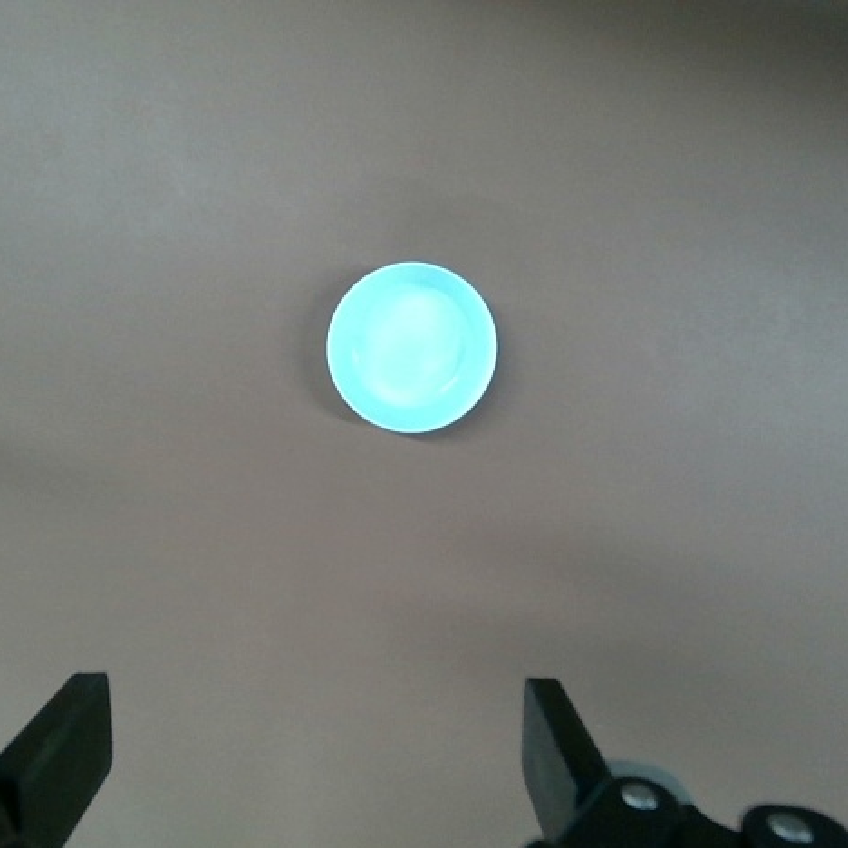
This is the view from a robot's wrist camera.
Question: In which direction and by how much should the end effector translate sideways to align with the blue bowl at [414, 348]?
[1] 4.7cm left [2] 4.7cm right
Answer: 2

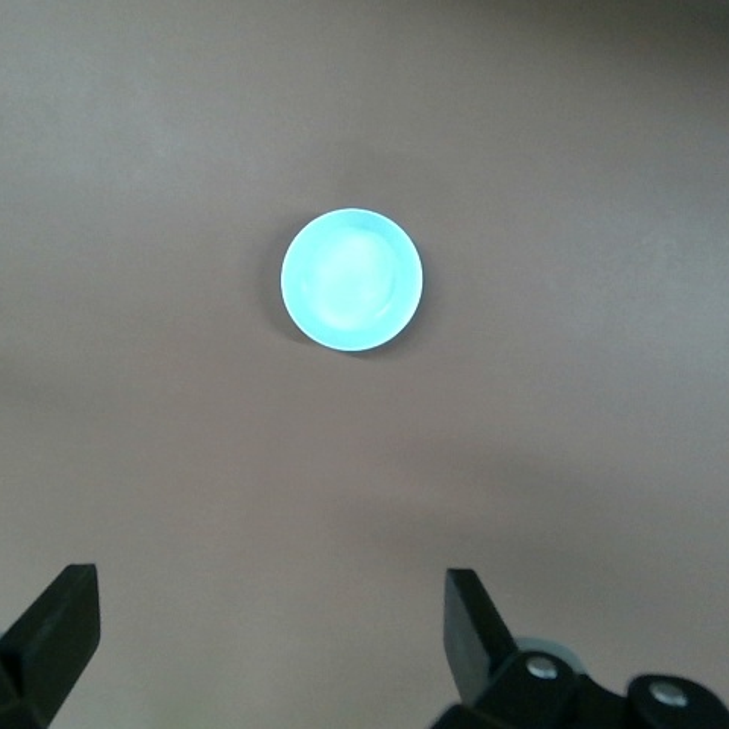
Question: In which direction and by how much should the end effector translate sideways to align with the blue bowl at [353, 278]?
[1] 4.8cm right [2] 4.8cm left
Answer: 1

